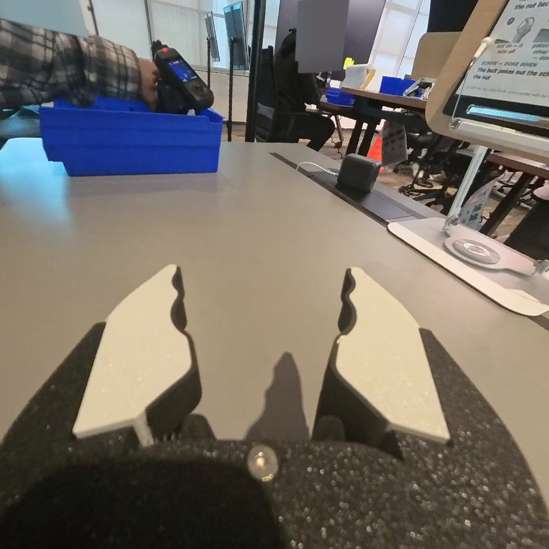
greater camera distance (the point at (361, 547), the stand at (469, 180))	The stand at (469, 180).
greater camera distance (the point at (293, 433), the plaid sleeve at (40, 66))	The plaid sleeve at (40, 66).
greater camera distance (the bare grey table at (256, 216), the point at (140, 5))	The point at (140, 5).
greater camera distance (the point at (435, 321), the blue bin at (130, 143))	The blue bin at (130, 143).
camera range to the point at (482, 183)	167.7 centimeters.
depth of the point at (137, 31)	377.0 centimeters.
